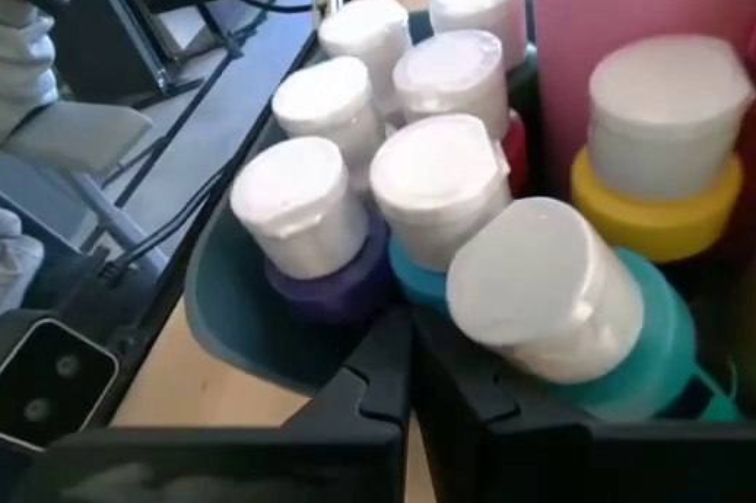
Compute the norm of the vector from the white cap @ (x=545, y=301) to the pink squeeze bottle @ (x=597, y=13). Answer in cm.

6.9

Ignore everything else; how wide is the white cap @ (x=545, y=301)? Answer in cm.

3.0

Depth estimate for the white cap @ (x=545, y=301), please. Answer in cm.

7.1

